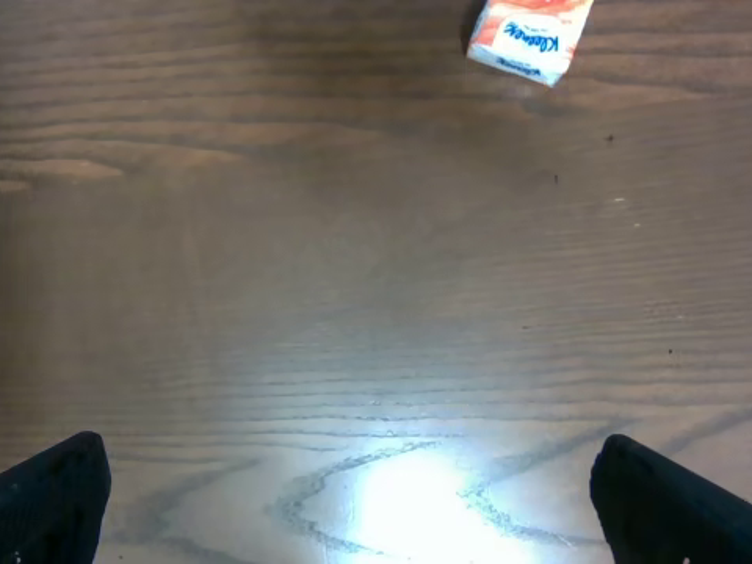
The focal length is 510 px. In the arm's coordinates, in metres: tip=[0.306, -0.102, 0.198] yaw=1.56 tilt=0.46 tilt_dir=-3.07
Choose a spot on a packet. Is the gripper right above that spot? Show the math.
Packet: at (525, 36)
Going straight down, the gripper lands at: (358, 340)
Gap right in the image: about 0.086 m
Gap up in the image: about 0.165 m
Image right, in the arm's axes = (cos(yaw), sin(yaw)) = (cos(1.56), sin(1.56)) = (0.011, 1.000)
Image up, in the arm's axes = (-sin(yaw), cos(yaw)) = (-1.000, 0.011)
Move = gap right * image right + gap up * image up = 0.086 * (0.011, 1.000) + 0.165 * (-1.000, 0.011) = (-0.164, 0.088) m
New position = tip + move = (0.306, -0.102) + (-0.164, 0.088) = (0.142, -0.014) m
Length of the move = sqrt((-0.164)^2 + 0.088^2) = 0.186 m
Lined up (within 0.02 m)? 0.186 >= 0.02, so no
